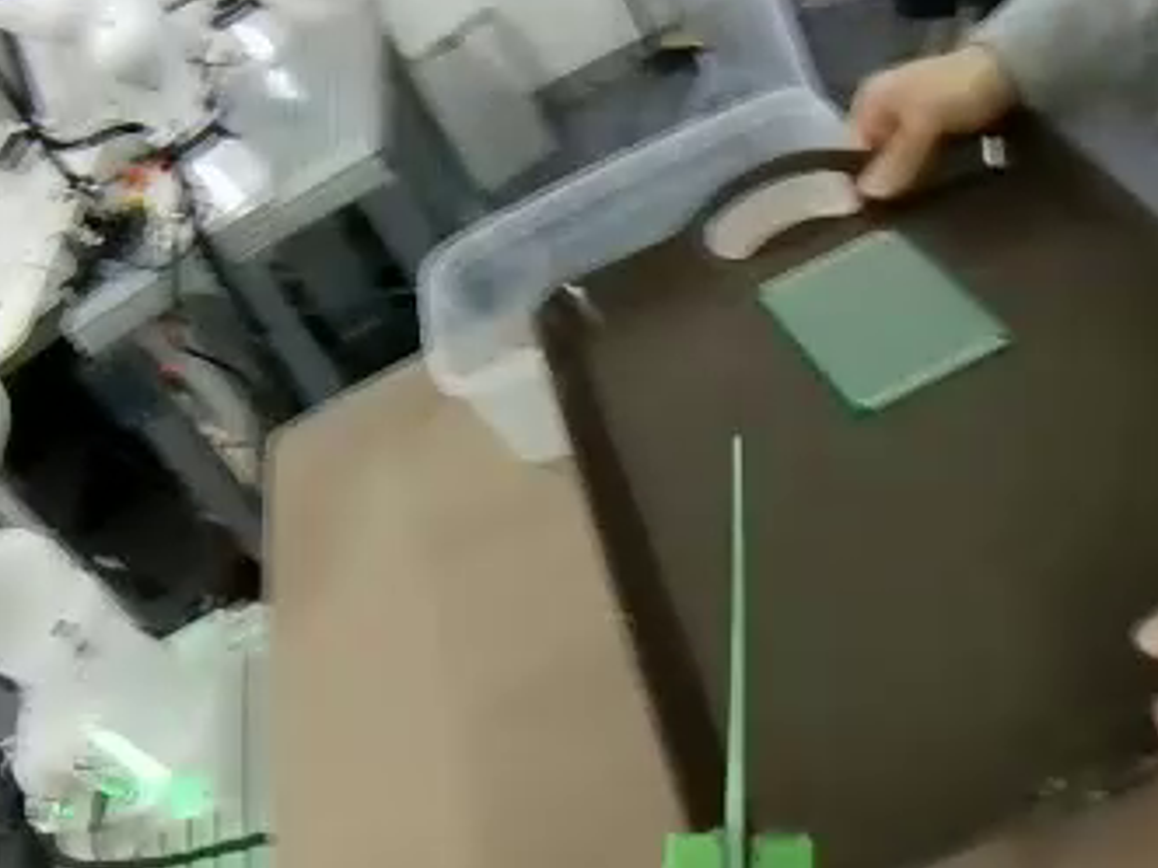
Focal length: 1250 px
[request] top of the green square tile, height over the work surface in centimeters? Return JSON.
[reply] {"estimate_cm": 17.4}
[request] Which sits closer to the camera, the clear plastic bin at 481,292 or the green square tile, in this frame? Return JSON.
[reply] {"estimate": "green square tile"}
